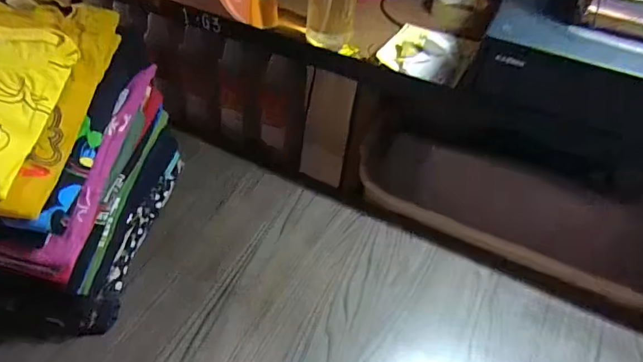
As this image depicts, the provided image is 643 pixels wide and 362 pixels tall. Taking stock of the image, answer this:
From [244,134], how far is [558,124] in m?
0.74

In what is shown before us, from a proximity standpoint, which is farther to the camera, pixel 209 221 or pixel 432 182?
pixel 432 182

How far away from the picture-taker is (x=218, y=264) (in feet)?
2.38

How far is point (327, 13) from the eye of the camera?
67.0 centimetres

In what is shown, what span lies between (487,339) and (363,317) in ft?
0.59

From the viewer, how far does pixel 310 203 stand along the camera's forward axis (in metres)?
0.84

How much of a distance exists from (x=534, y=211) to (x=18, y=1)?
1059mm

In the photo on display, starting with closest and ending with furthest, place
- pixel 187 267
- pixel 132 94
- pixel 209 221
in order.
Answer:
pixel 132 94
pixel 187 267
pixel 209 221

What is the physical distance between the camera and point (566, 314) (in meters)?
0.74

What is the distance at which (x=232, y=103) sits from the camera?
1.16m

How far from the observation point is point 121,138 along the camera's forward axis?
1.823ft

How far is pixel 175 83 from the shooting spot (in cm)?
122.5

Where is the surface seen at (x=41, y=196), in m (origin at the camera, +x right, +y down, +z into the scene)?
(-0.283, 0.016, 0.422)

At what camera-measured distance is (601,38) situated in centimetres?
58.4

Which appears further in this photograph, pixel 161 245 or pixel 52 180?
pixel 161 245

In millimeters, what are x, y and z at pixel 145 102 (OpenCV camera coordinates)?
(-256, -113, 619)

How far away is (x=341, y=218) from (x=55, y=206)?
0.49 meters

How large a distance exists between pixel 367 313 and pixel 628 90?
0.66m

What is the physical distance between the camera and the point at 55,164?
45.1 cm

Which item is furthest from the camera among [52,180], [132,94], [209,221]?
[209,221]

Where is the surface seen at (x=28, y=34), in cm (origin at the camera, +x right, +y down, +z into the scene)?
(-34.0, -17.0, 47.9)

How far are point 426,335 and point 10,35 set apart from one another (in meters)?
0.69
